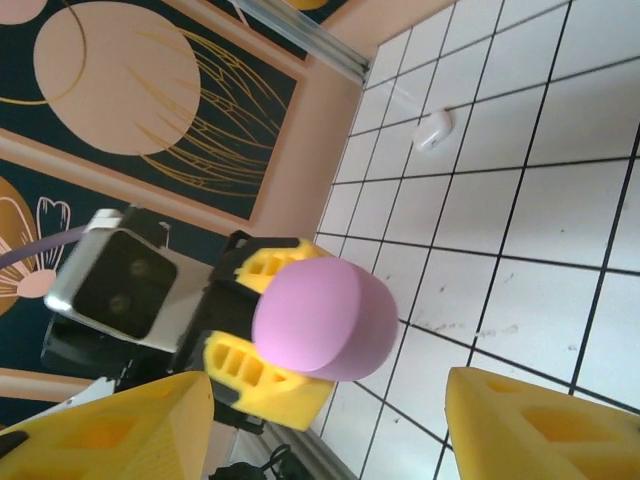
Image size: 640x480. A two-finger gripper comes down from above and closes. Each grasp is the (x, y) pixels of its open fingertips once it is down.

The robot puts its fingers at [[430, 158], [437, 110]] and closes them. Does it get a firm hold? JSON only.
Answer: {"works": true}

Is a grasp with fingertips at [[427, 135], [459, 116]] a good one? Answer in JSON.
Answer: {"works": false, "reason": "finger_hits_object"}

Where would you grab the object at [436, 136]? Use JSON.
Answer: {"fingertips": [[412, 150], [458, 106]]}

